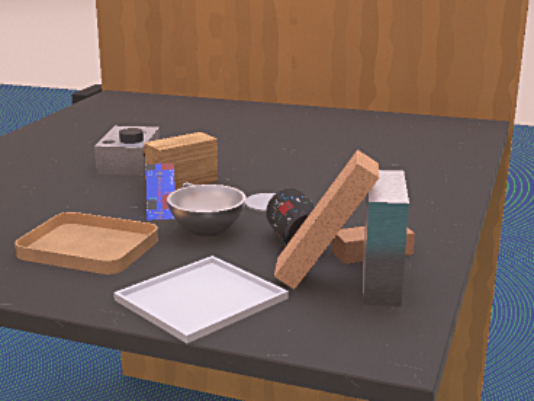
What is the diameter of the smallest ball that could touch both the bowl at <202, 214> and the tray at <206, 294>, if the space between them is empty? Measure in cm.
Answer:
7 centimetres
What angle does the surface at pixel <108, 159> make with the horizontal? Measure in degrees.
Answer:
90 deg
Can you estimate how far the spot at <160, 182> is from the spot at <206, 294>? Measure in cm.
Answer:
37 centimetres
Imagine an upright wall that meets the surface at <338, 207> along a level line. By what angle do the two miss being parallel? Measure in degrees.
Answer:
1 deg
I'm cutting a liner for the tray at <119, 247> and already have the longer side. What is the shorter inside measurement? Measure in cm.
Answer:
15 centimetres
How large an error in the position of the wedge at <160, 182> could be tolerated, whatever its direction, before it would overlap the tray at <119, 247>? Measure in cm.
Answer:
6 centimetres
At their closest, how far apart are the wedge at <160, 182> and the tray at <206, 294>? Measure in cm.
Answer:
19 centimetres
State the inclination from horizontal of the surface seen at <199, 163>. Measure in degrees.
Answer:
90 deg
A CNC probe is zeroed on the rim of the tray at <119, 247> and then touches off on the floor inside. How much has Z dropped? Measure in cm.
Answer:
2 centimetres
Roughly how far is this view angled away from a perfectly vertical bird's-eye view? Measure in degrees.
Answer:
69 deg
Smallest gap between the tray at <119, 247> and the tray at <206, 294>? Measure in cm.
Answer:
7 centimetres
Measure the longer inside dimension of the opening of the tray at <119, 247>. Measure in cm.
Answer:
18 centimetres
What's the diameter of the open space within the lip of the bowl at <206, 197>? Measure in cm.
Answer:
12 centimetres
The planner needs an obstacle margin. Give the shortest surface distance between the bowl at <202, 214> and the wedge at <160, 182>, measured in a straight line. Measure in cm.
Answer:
4 centimetres
